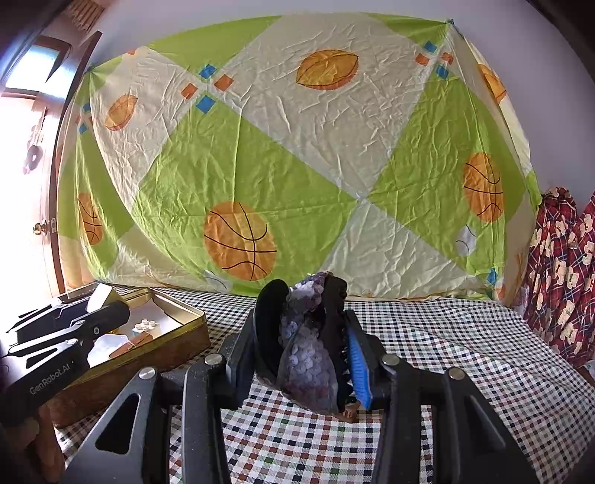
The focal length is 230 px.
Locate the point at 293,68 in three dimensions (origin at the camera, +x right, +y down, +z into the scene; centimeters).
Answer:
(-1.4, -40.1, 36.7)

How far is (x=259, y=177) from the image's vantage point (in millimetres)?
416

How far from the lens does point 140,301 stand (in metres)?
0.367

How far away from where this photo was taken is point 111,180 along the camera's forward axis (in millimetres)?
451

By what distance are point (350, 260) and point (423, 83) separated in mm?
445

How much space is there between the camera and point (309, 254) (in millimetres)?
439

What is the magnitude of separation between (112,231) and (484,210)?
0.937 metres

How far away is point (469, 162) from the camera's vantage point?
0.371 meters

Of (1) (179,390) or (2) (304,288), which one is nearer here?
(1) (179,390)

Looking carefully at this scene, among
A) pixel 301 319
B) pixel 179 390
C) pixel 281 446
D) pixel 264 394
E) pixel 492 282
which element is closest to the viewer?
pixel 179 390

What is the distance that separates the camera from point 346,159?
400 mm

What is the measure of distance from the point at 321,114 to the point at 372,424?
0.491 m

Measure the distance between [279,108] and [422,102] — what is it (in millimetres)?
310

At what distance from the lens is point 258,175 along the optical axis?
1.362ft

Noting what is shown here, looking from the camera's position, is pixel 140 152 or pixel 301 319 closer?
pixel 301 319

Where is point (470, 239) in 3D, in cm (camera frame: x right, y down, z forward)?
(37.5, -3.8, 39.9)

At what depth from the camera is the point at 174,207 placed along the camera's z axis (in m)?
0.439
